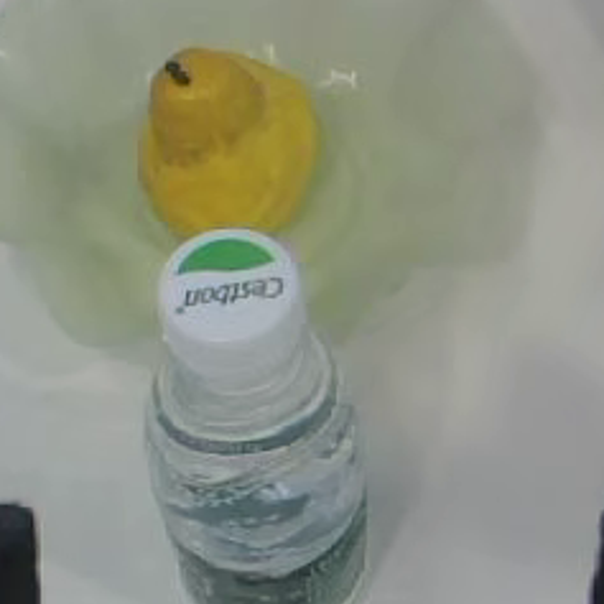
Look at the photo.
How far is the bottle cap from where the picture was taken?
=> It's roughly 0.269 m from the lens.
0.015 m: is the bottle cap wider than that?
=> yes
